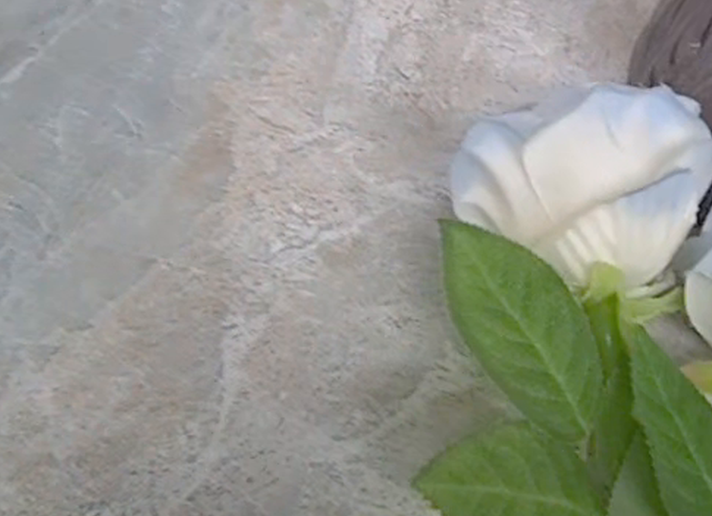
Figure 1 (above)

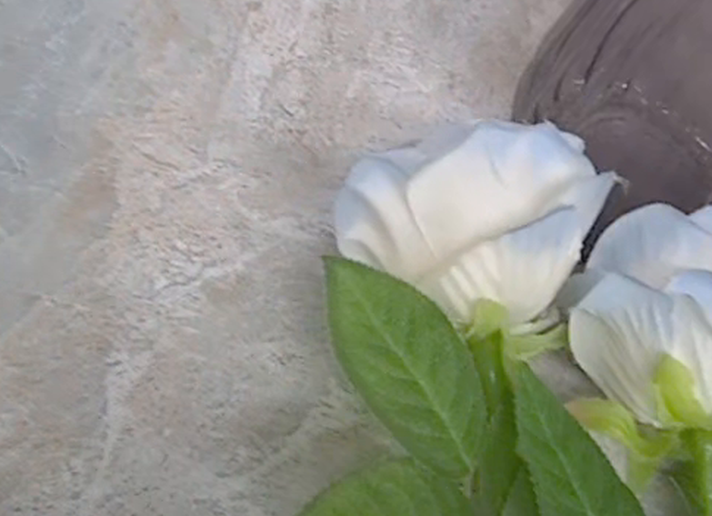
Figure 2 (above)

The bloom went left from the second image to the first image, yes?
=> no
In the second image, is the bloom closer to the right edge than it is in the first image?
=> no
